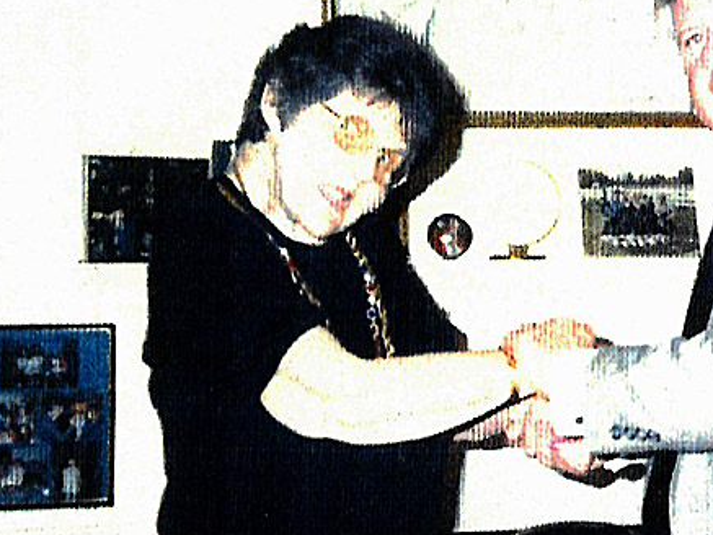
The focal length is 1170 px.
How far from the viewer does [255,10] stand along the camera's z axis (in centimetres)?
136

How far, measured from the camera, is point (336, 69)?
137 centimetres

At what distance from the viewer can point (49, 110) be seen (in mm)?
1328

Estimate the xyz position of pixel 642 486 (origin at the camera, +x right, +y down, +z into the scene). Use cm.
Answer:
(35, 27, 140)

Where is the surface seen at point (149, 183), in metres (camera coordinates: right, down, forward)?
(-0.24, -0.10, 1.36)

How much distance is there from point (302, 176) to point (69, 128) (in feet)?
0.87

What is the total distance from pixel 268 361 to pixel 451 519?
0.29m

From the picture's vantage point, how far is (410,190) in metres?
1.38

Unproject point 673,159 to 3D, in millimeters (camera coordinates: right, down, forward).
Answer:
(380, -130, 1392)

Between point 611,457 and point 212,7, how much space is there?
704 mm

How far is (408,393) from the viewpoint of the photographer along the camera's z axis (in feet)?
4.53

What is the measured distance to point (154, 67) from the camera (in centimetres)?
134

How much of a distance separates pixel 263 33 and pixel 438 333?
402 millimetres

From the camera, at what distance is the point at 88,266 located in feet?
4.44

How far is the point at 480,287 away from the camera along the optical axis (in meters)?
1.38

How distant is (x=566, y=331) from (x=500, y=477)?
0.64 ft

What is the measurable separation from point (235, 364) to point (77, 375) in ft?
0.59

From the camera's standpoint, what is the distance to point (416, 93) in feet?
4.53
